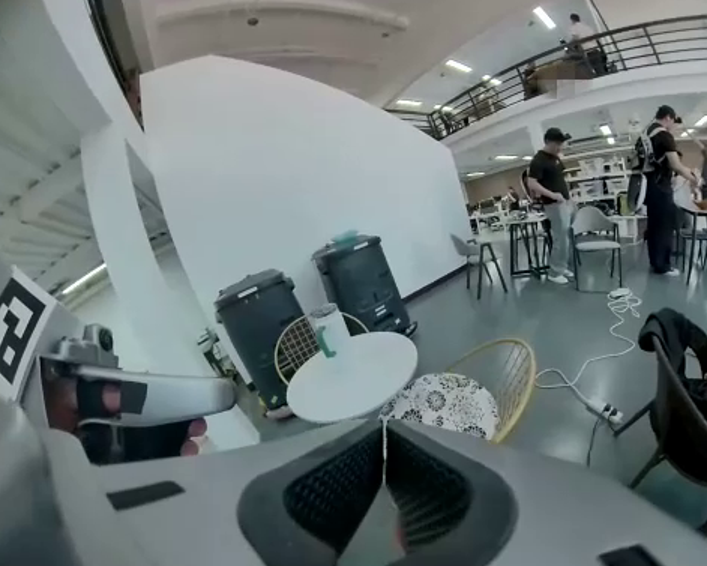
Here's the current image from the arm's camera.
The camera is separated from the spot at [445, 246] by 349 cm.
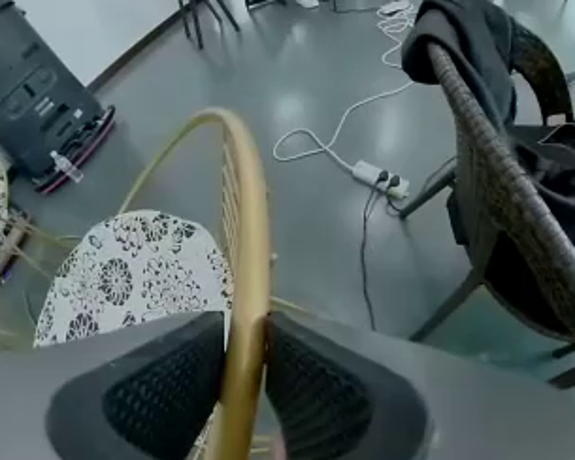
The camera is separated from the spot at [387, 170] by 102 cm.
